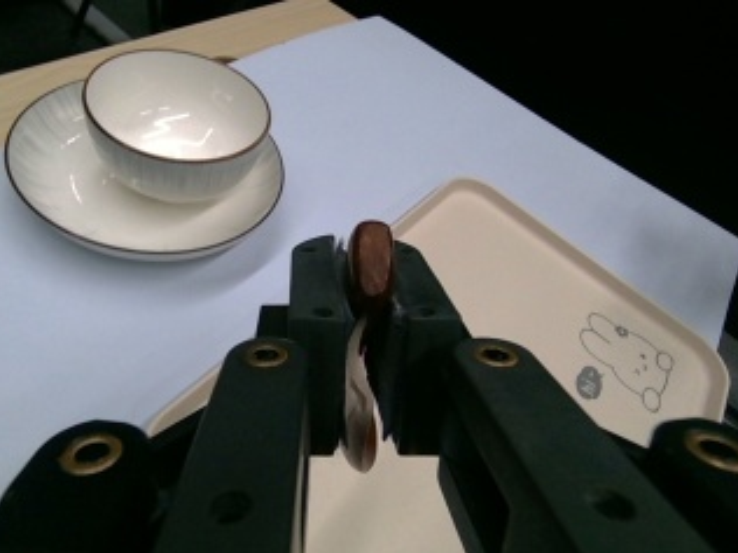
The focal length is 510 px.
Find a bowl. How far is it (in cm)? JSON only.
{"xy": [173, 108], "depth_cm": 35.8}
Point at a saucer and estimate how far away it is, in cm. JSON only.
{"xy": [122, 225], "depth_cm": 33.2}
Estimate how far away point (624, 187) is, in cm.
55.4
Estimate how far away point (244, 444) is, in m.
0.057
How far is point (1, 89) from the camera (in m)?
0.418
